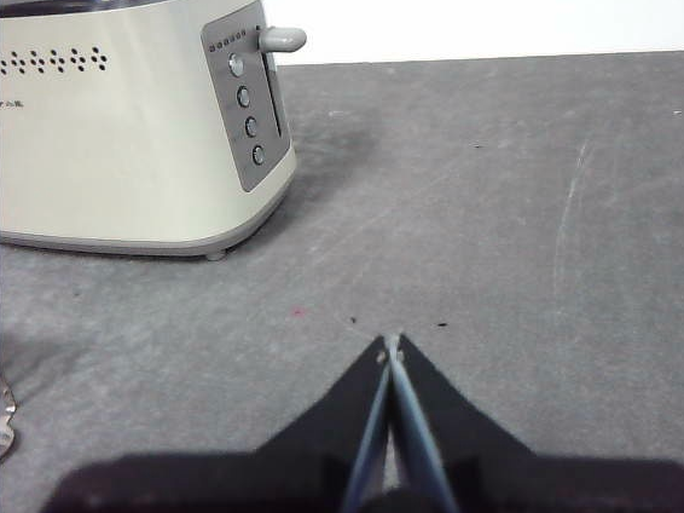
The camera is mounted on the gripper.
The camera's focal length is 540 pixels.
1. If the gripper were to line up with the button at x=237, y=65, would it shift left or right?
Left.
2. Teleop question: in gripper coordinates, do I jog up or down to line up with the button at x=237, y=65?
Up.
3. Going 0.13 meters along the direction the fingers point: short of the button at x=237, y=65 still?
Yes.
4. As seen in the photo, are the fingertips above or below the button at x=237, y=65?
Below.
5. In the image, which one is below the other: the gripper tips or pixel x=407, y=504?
Pixel x=407, y=504.
